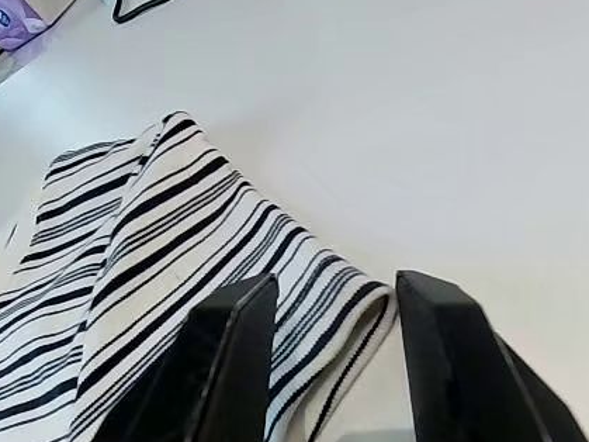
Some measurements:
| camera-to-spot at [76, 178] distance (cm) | 23.6 |
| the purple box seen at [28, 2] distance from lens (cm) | 58.8 |
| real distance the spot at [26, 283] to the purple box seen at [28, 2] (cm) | 52.5 |
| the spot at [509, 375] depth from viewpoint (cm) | 6.0 |
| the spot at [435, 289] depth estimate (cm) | 8.5 |
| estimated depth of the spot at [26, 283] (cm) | 20.5 |
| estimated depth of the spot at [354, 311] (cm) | 10.3 |
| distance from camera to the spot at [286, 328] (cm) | 11.3 |
